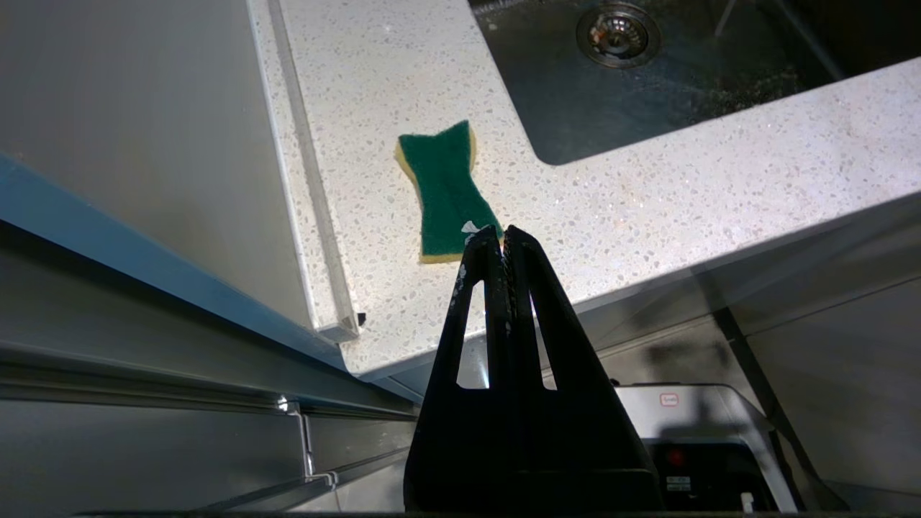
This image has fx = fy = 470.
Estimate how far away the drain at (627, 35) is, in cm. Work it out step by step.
Physical size ≈ 11.8 cm
Opposite edges: (577, 35), (660, 35)
Size in pixels = 660 - 577 = 83 px
Depth = focal length × physical size / size in pixels = 470 × 11.8 / 83 = 66.8 cm
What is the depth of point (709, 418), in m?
0.847
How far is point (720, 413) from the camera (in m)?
0.847
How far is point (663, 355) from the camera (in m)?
1.142
